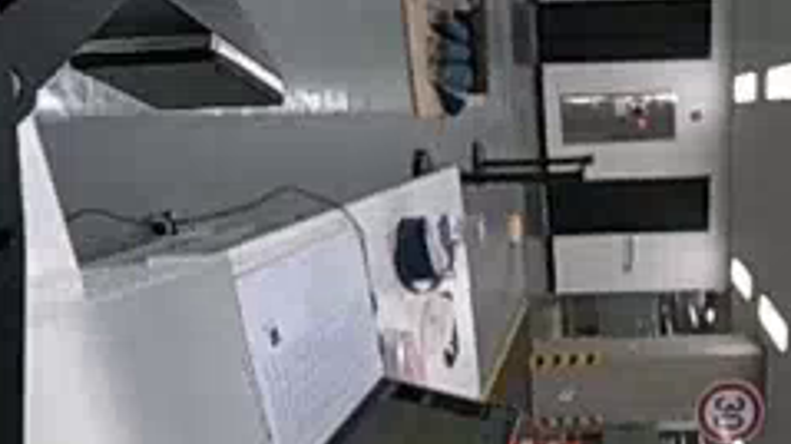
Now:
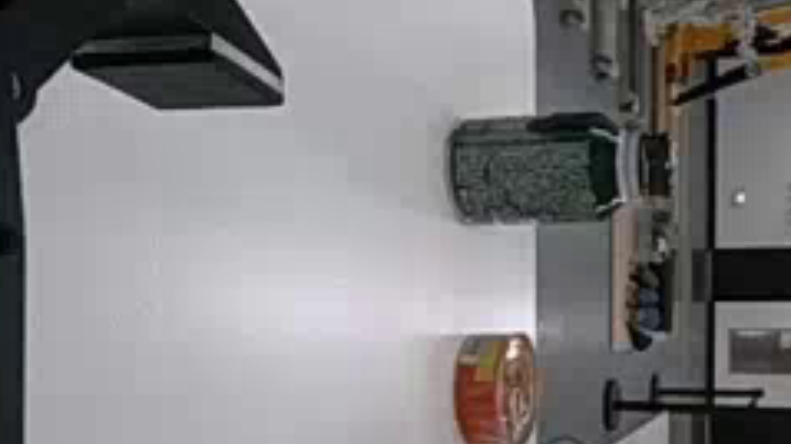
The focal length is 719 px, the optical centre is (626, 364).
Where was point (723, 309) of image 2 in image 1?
[551, 72]
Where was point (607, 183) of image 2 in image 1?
out of view
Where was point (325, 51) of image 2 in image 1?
out of view
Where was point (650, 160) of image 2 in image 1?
out of view
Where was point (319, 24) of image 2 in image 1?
out of view
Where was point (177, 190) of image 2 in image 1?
out of view
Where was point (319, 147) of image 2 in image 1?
out of view
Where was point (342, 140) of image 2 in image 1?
out of view
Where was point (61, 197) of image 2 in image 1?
out of view
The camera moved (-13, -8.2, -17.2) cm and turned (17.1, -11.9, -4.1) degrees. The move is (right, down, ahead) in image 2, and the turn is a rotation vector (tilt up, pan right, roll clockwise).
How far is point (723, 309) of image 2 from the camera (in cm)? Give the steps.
In image 1: (551, 72)
Lens distortion: small
With the camera's turn undone = (551, 72) rotated by (-17.1, 11.9, 4.1) degrees = (714, 302)
Disparity in x = 714 - 723 = -9 px, too small to triangulate
Depth ≈ 759.6 cm
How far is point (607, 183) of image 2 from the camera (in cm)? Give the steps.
In image 1: out of view, so can't triangulate
Depth ≈ 41.3 cm
